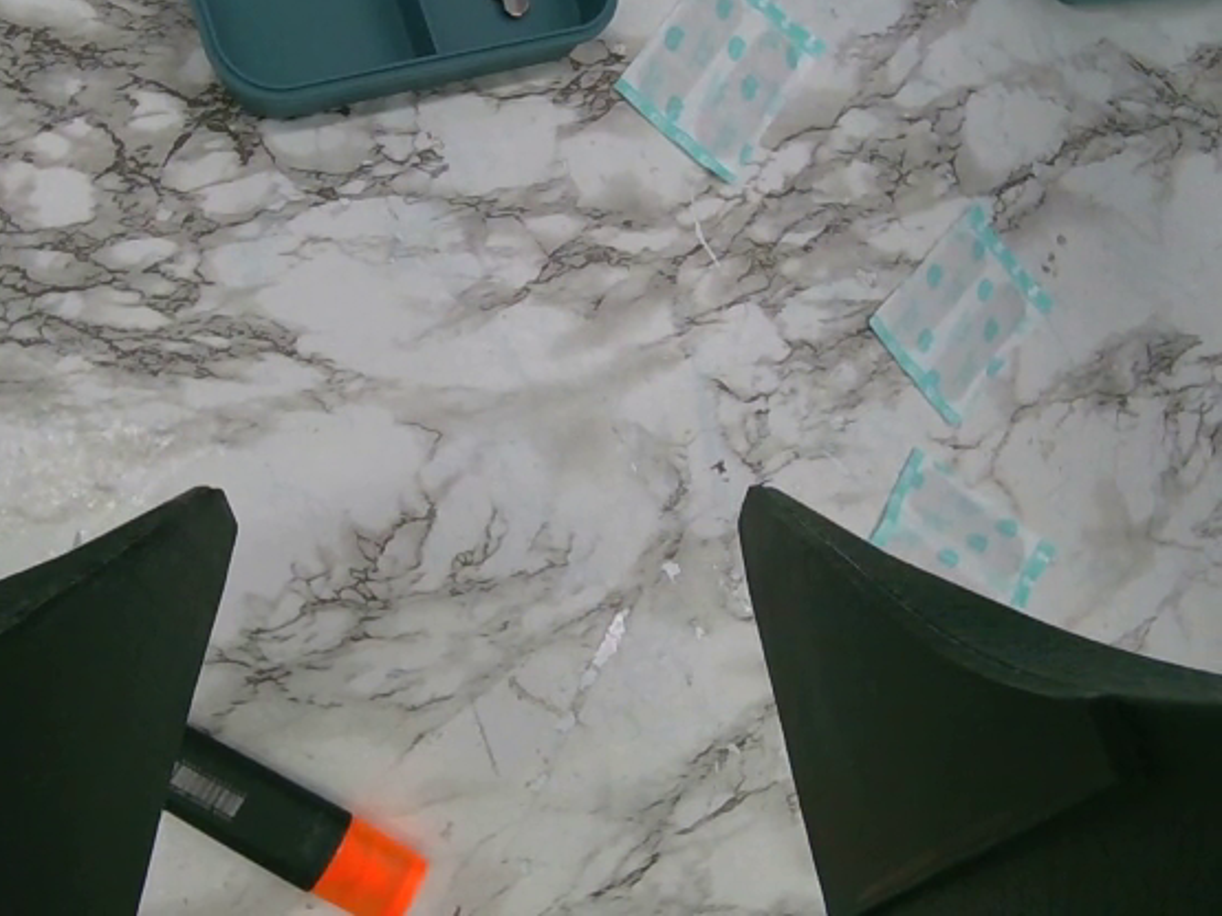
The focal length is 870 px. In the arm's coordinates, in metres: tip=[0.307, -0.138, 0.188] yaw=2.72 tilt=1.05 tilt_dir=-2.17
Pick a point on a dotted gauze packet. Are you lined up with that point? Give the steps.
Dotted gauze packet: pixel (710, 80)
Spot straight below the gripper: (365, 518)
Gap right in the picture ~ 0.142 m
Gap up in the picture ~ 0.189 m
Picture right, in the arm's axes = (cos(yaw), sin(yaw)) = (cos(2.72), sin(2.72)) = (-0.912, 0.409)
Picture up, in the arm's axes = (-sin(yaw), cos(yaw)) = (-0.409, -0.912)
Move = gap right * picture right + gap up * picture up = 0.142 * (-0.912, 0.409) + 0.189 * (-0.409, -0.912) = (-0.207, -0.114) m
Target = tip + move = (0.307, -0.138) + (-0.207, -0.114) = (0.100, -0.252) m
Length of the move = sqrt((-0.207)**2 + (-0.114)**2) = 0.236 m
Lined up (within 0.02 m)? 0.236 >= 0.02, so no
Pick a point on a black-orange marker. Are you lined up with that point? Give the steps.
Black-orange marker: pixel (293, 833)
Spot straight below the gripper: (365, 518)
Gap right in the picture ~ -0.022 m
Gap up in the picture ~ -0.103 m
Picture right, in the arm's axes = (cos(yaw), sin(yaw)) = (cos(2.72), sin(2.72)) = (-0.912, 0.409)
Picture up, in the arm's axes = (-sin(yaw), cos(yaw)) = (-0.409, -0.912)
Move = gap right * picture right + gap up * picture up = -0.022 * (-0.912, 0.409) + (-0.103) * (-0.409, -0.912) = (0.062, 0.085) m
Target = tip + move = (0.307, -0.138) + (0.062, 0.085) = (0.369, -0.053) m
Length of the move = sqrt(0.062**2 + 0.085**2) = 0.105 m
Lined up (within 0.02 m)? 0.105 >= 0.02, so no
